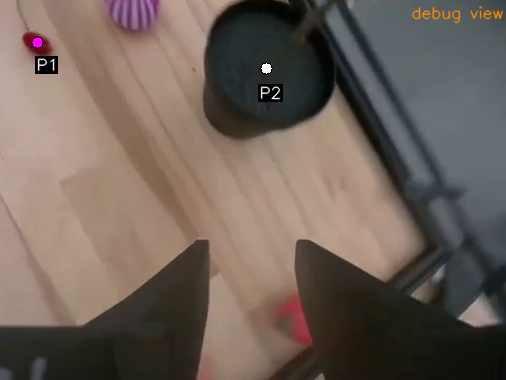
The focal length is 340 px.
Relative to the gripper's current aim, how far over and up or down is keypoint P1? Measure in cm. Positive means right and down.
[-19, -8]
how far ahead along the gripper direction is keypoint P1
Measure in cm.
25
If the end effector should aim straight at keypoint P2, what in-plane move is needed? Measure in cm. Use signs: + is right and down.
[3, -5]
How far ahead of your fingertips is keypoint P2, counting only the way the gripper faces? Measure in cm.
23
